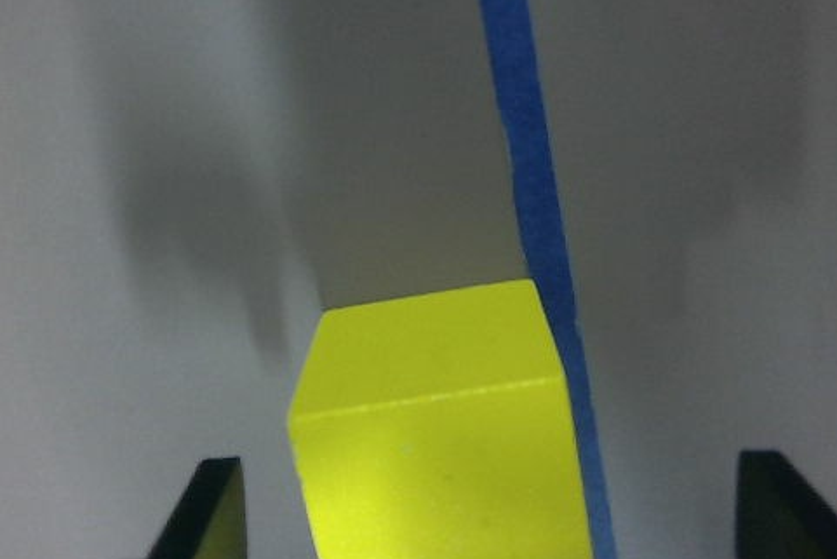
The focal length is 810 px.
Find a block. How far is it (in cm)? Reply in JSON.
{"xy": [435, 441], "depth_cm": 14.1}
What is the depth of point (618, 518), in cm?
19.8
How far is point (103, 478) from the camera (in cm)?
19.8
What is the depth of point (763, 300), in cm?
18.5
